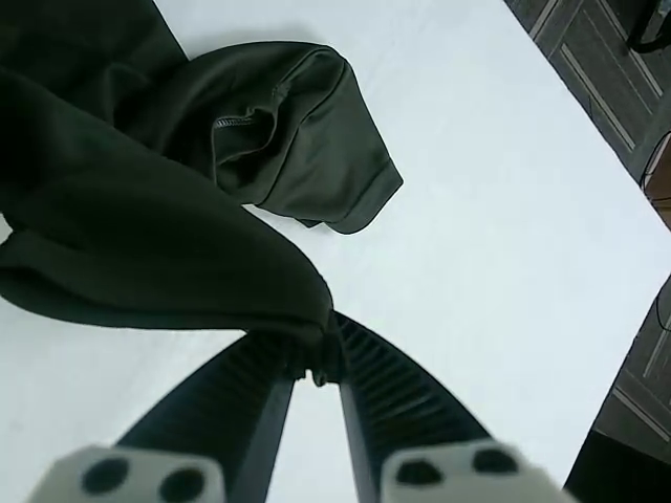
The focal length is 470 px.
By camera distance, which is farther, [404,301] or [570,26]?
[570,26]

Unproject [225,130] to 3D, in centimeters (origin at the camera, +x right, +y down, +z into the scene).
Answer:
(-6.3, -6.4, 24.8)

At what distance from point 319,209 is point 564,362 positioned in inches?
11.06

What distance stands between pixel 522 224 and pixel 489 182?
4.9cm

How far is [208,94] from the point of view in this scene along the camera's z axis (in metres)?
0.244

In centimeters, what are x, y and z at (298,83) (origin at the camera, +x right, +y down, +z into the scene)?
(-2.6, -9.3, 26.0)

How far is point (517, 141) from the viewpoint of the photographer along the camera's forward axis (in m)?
0.375

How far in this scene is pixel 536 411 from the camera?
41.3cm

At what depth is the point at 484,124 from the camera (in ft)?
1.181

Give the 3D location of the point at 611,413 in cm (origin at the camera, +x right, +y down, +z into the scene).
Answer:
(81.6, 49.5, 145.3)

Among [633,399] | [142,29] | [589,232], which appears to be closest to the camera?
[142,29]

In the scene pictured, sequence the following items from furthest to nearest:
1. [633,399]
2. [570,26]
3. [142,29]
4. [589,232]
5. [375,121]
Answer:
[633,399] > [570,26] > [589,232] > [375,121] > [142,29]

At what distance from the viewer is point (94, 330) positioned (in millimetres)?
259

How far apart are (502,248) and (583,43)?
1118 millimetres

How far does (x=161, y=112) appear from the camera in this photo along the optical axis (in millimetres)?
236

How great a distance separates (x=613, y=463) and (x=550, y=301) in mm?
792

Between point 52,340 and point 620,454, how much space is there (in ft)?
3.590

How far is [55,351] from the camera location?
0.826 ft

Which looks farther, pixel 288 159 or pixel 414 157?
pixel 414 157

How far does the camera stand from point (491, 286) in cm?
37.8

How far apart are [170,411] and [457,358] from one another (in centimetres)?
30.8

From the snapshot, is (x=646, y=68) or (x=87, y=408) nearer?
(x=87, y=408)

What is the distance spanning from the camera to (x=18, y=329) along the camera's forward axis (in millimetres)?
243
